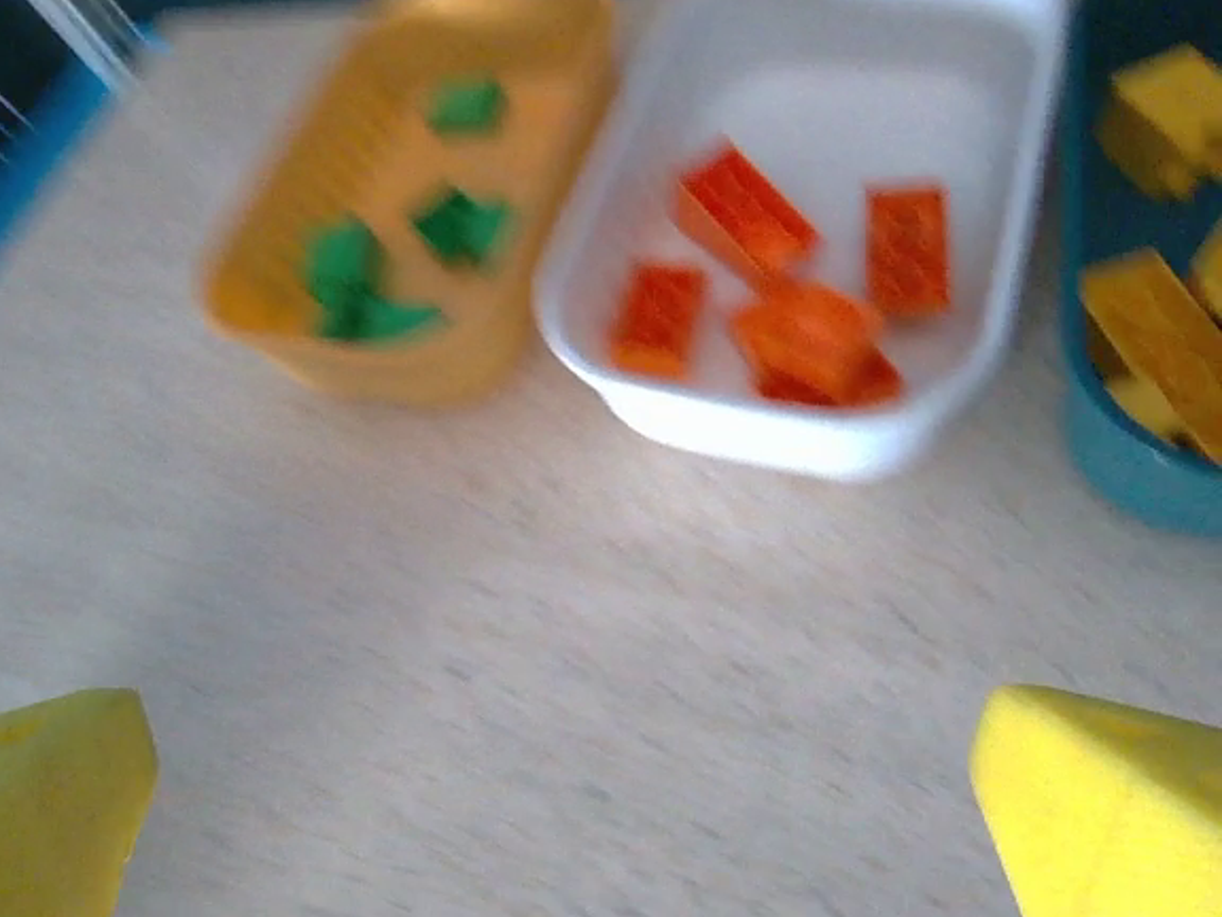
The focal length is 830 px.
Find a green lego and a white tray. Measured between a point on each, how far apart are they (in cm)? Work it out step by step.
Green lego: at (469, 107), depth ≈ 47.5 cm
White tray: at (851, 58), depth ≈ 40.0 cm
Gap across the image ≈ 19.2 cm
Depth gap = 47.5 - 40.0 = 7.5 cm
Straight-line distance = √(gap across the image² + depth gap²) = √(19.2² + 7.5²) = 20.6 cm
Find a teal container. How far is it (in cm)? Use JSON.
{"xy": [1153, 1], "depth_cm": 33.0}
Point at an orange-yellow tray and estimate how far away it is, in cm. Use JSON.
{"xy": [365, 158], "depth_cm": 48.0}
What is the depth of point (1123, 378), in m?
0.288
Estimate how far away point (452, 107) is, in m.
0.481
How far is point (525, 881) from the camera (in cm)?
28.4
